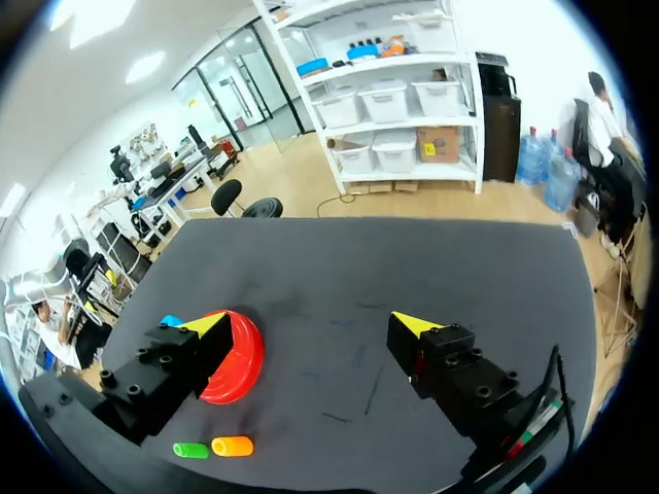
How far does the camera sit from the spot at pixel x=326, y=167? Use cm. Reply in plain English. From where the picture was taken, the spot at pixel x=326, y=167 is about 223.2 centimeters away.
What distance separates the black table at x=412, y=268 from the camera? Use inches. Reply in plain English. The estimated depth of the black table at x=412, y=268 from the camera is 12.0 inches.
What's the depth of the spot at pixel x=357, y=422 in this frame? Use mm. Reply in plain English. The spot at pixel x=357, y=422 appears at a camera distance of 185 millimeters.
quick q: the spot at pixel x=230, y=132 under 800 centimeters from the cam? Yes.
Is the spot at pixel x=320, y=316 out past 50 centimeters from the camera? No.
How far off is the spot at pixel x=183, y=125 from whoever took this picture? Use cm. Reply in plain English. Seen from the camera, the spot at pixel x=183, y=125 lies at a depth of 370.7 centimeters.
